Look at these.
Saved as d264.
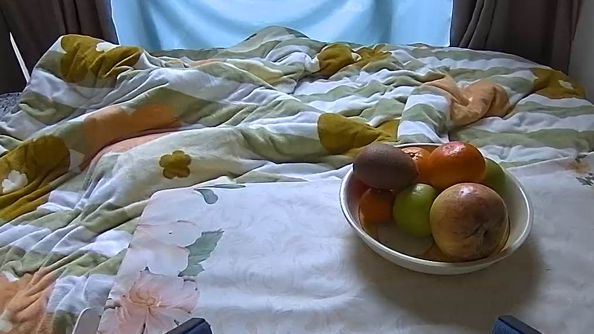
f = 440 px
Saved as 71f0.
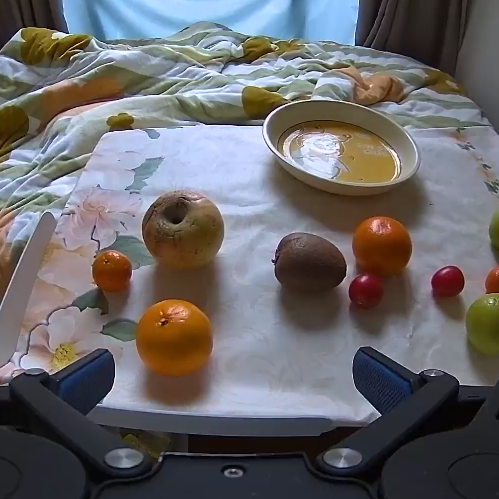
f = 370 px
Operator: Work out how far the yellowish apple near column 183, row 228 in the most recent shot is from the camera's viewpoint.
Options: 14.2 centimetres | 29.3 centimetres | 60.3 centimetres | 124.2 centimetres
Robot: 29.3 centimetres
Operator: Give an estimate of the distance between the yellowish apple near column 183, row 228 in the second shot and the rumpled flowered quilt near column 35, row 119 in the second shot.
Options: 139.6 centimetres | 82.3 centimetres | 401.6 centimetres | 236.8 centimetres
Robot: 82.3 centimetres
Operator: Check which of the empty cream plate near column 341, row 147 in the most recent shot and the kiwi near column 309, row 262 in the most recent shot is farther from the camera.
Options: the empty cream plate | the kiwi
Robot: the empty cream plate
